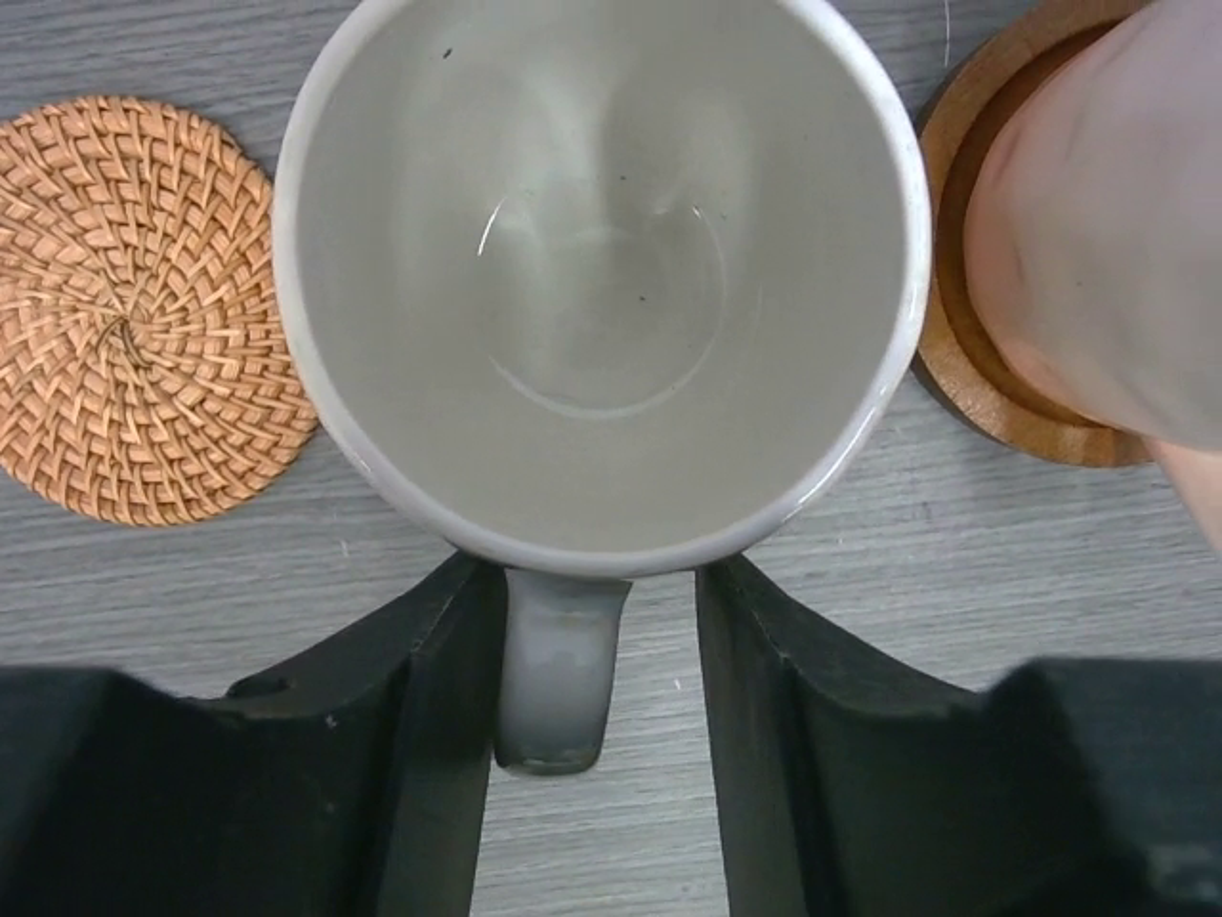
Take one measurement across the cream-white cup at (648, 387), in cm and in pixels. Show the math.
True size ≈ 7.2 cm
Edges: (306, 387), (898, 387)
Size in the image = 898 - 306 = 592 px
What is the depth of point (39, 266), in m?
0.171
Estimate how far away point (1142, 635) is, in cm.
19.9
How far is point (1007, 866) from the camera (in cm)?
4.0
